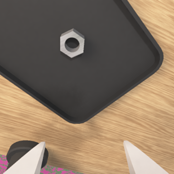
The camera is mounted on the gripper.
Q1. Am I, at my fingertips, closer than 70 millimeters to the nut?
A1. no

